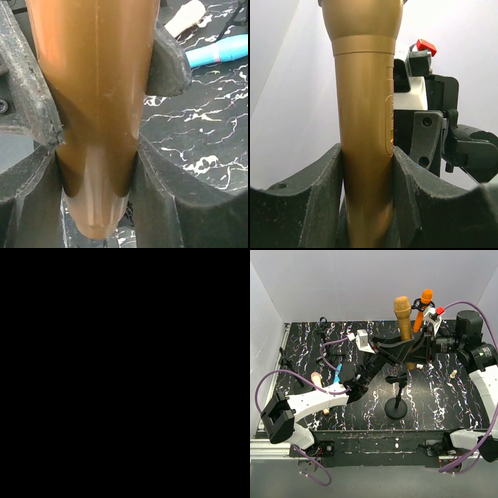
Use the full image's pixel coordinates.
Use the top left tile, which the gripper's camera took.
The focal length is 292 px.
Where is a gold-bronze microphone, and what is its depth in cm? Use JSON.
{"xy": [93, 30], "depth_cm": 7.0}
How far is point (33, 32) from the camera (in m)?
0.080
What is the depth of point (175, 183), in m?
0.081
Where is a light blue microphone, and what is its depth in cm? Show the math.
Position in the image: (219, 52)
Endpoints: (217, 41), (223, 62)
Apparent size = √((223 − 217)² + (62 − 41)²) = 22 px
Physical size ≈ 4.1 cm
Depth = focal length × physical size ÷ apparent size = 292 × 4.1 ÷ 22 = 54.4 cm
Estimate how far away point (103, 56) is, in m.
0.075
